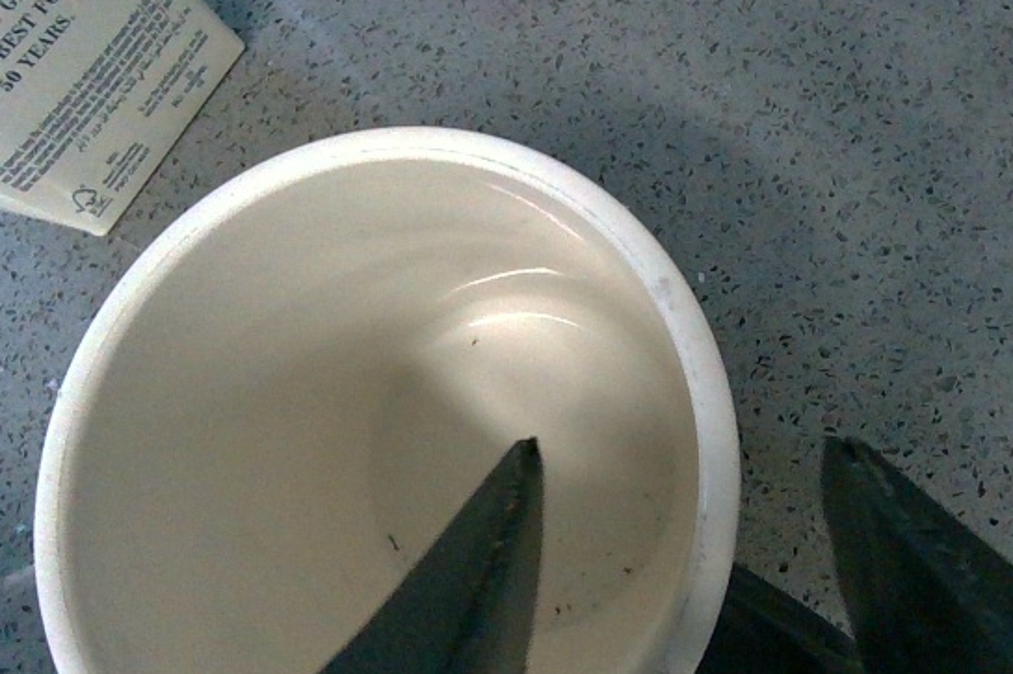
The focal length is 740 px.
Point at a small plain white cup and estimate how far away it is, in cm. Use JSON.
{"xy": [394, 303], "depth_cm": 15.7}
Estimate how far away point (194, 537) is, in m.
0.12
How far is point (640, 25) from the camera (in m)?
0.21
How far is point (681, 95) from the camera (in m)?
0.20
